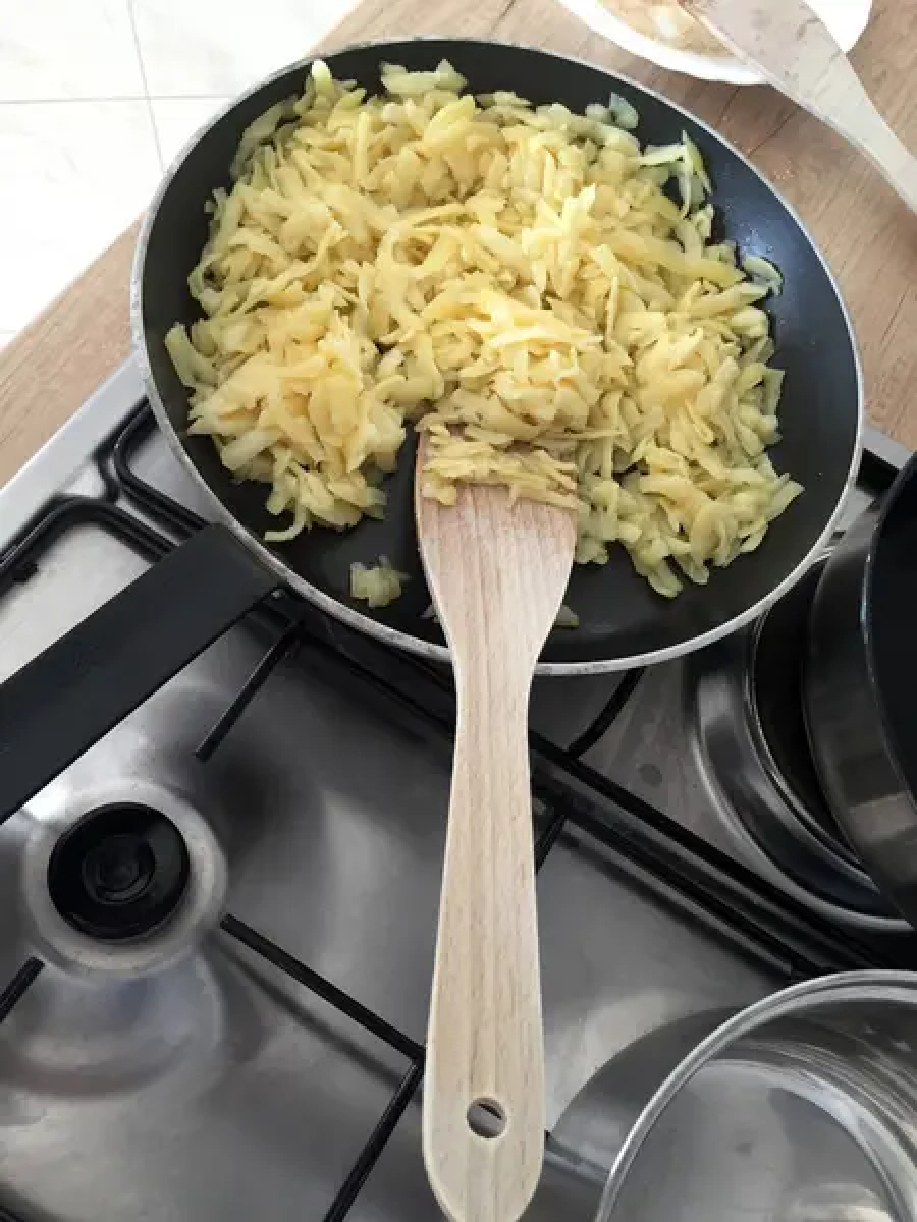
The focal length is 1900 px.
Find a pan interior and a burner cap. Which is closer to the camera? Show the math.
Pan interior: at (610, 585), depth ~ 72.7 cm
Burner cap: at (119, 872), depth ~ 63.9 cm
Compare the depths: 63.9 < 72.7
Closer to the camera: burner cap
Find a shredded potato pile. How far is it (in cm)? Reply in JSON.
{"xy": [486, 320], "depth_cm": 72.5}
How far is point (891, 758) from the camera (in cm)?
63.1
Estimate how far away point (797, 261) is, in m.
0.759
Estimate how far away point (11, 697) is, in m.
0.577
